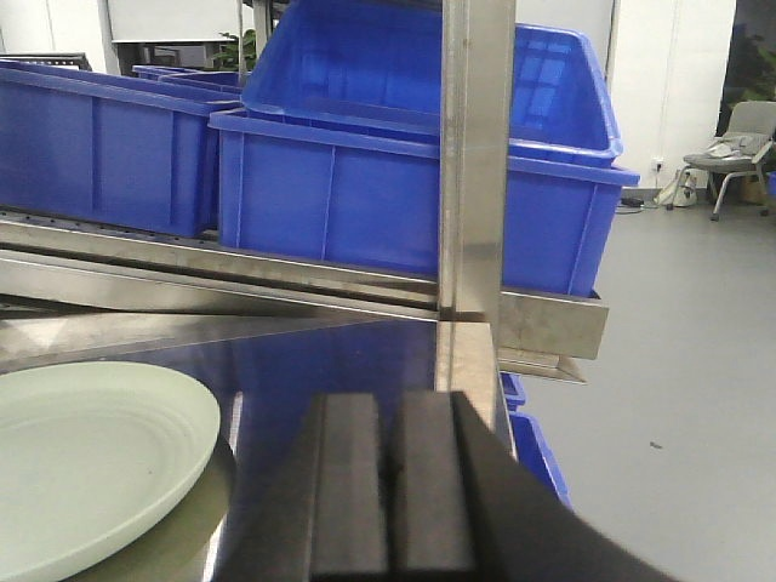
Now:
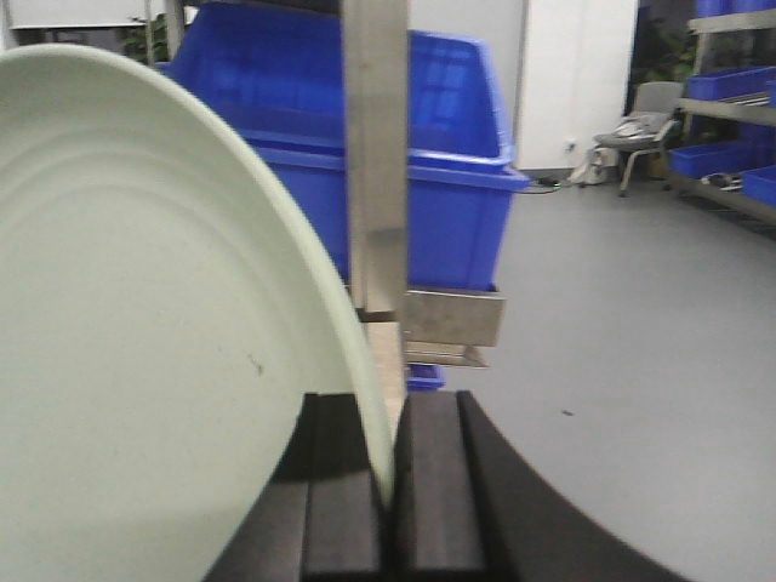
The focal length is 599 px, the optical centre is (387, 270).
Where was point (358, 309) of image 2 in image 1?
[446, 308]
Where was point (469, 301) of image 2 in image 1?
[568, 306]
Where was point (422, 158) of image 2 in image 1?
[522, 147]
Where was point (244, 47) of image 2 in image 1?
[335, 40]
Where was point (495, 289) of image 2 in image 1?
[597, 296]
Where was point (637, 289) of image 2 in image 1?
[732, 317]
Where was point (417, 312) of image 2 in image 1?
[510, 315]
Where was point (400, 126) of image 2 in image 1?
[503, 108]
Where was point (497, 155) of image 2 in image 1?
[605, 148]
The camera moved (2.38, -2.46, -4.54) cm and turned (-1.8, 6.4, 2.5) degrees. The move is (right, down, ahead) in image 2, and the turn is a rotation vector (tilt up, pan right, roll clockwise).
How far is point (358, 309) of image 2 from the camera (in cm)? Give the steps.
In image 1: (446, 308)
Lens distortion: small
With the camera's turn undone = (446, 308) rotated by (1.8, -6.4, -2.5) degrees = (380, 288)
Shift in x = 380 - 358 = 22 px
Pixels from centre = 380 - 387 = -7 px
Depth = (focal length * move right - pixels from centre * move ahead) / shift = (599 * 2.38 - (-7) * (-4.54)) / 22 = (1425.62 - 31.78) / 22 = 1393.84 / 22 = 63.4 cm
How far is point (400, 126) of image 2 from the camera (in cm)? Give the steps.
In image 1: (503, 108)
Lens distortion: small
With the camera's turn undone = (503, 108) rotated by (1.8, -6.4, -2.5) degrees = (428, 87)
Shift in y = 87 - 126 = -39 px
Pixels from centre = 87 - 270 = -183 px
Depth = (focal length * move down - pixels from centre * move ahead) / shift = (599 * (-2.46) - (-183) * (-4.54)) / (-39) = (-1473.54 - 830.82) / (-39) = -2304.36 / (-39) = 59.1 cm
